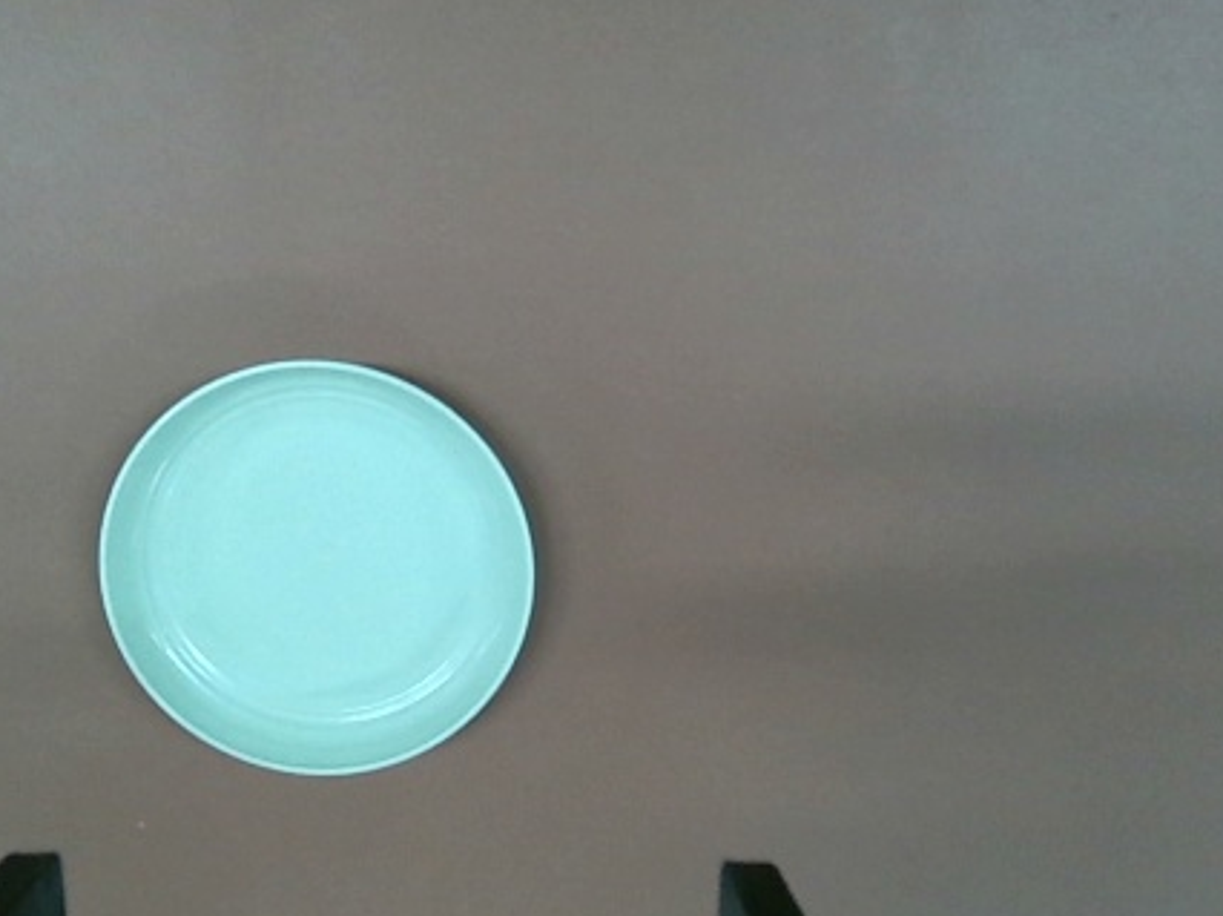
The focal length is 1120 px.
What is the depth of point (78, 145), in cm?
49.0
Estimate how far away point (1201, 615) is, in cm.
52.7
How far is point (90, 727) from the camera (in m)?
0.556
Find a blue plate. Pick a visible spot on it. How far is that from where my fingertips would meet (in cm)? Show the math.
Where the fingertips would meet: at (401, 885), depth ≈ 16.4 cm
Blue plate: at (317, 541), depth ≈ 52.6 cm
Forward = object depth - fingertip depth = 52.6 - 16.4 = 36.2 cm
Right of the fingertips ≈ -6.4 cm
Down from the fingertips ≈ -3.1 cm
Straight-line distance = √(forward² + right² + down²) = √(36.2² + (-6.4)² + (-3.1)²) = 36.9 cm
